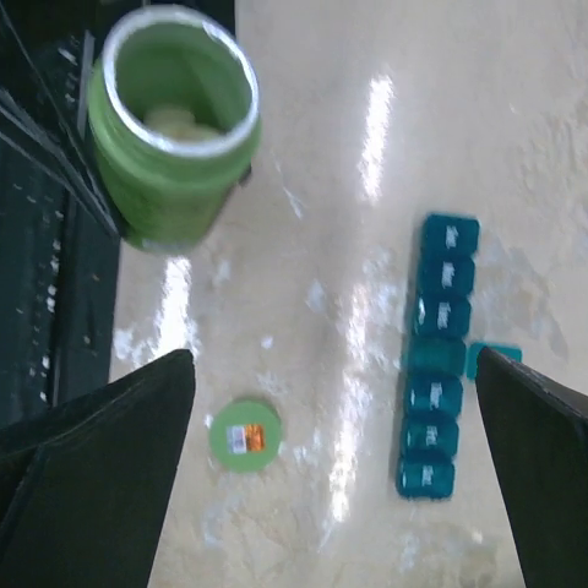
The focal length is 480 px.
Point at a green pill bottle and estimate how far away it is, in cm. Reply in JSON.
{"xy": [170, 60], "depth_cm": 14.2}
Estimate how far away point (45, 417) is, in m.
0.09
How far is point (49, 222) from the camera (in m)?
0.33
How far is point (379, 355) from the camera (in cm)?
35.6
